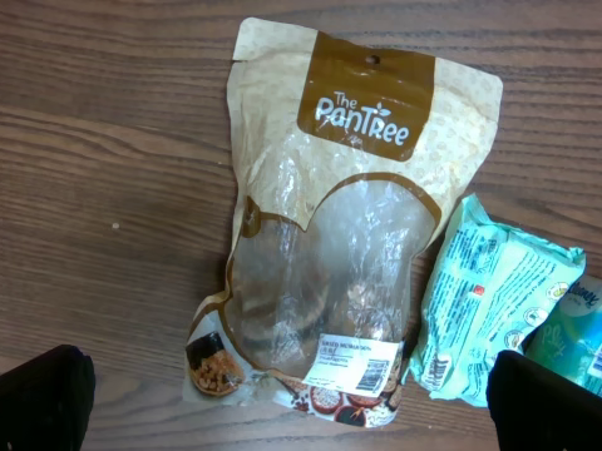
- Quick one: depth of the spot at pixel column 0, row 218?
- About 0.244 m.
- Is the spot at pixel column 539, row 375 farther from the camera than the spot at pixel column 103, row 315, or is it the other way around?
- The spot at pixel column 103, row 315 sits farther back.
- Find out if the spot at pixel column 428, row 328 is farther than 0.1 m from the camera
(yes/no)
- Yes.
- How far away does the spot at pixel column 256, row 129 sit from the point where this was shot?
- It's 0.215 m away.
